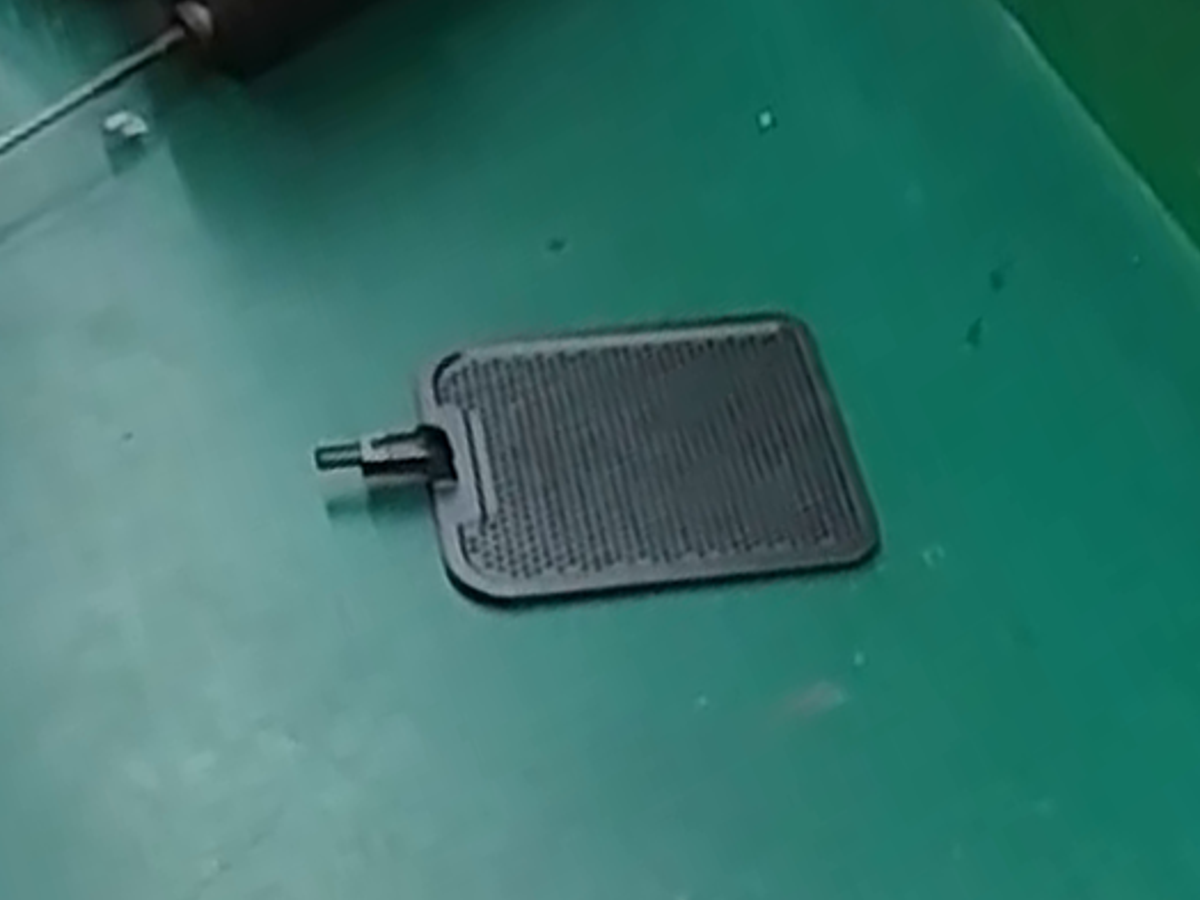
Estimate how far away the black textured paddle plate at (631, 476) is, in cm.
41.7
